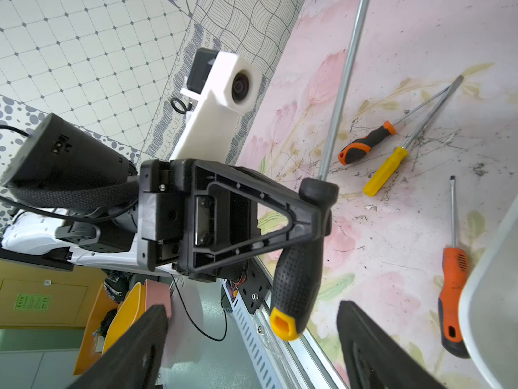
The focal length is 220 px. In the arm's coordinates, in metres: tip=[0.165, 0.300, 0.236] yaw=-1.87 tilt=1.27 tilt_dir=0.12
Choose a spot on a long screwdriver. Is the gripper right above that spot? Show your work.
Long screwdriver: at (298, 269)
Where the gripper would land: (439, 335)
Error right in the image ≈ 0.006 m, after correcting for the viewing angle (in raw pixels, the point is left of the landing spot)
Error up in the image ≈ 0.022 m
Image right, in the arm's axes = (cos(yaw), sin(yaw)) = (cos(-1.87), sin(-1.87)) = (-0.295, -0.956)
Image up, in the arm's axes = (-sin(yaw), cos(yaw)) = (0.956, -0.295)
Move = error right × image right + error up × image up = 0.006 × (-0.295, -0.956) + 0.022 × (0.956, -0.295) = (0.019, -0.012) m
Goal = tip + move = (0.165, 0.300) + (0.019, -0.012) = (0.184, 0.288) m
Length of the move = √(0.019² + (-0.012)²) = 0.022 m
Lined up (within 0.02 m)? 0.022 ≥ 0.02, so no
